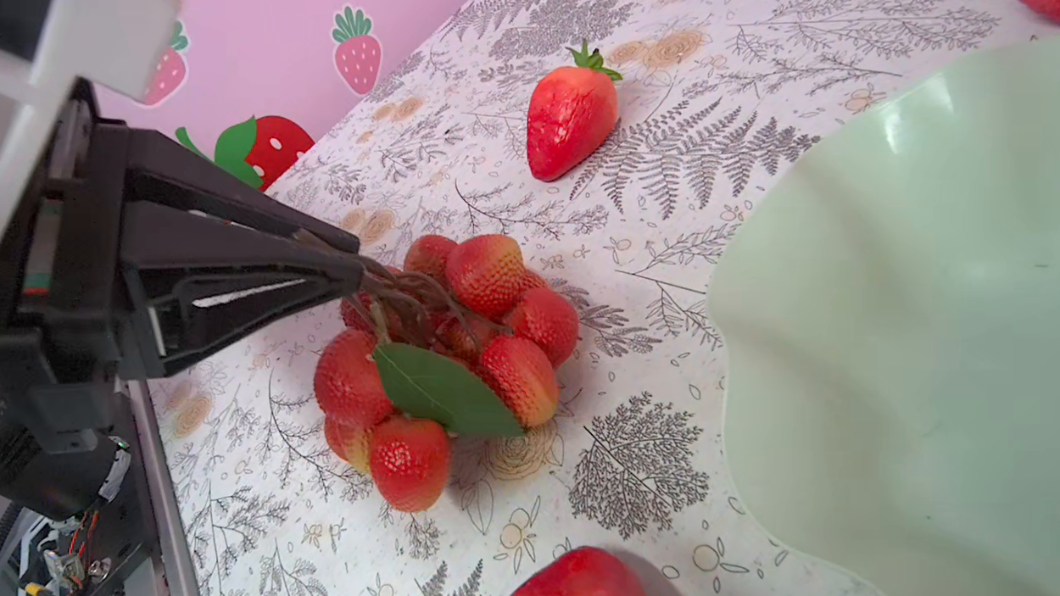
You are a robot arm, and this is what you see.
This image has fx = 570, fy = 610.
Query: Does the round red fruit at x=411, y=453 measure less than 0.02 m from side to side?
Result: No
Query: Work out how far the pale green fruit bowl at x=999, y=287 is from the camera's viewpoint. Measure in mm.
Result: 210
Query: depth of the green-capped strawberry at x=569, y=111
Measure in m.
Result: 0.376
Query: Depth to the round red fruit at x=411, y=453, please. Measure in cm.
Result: 23.4
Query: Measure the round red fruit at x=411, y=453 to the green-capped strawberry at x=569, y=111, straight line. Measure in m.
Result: 0.247
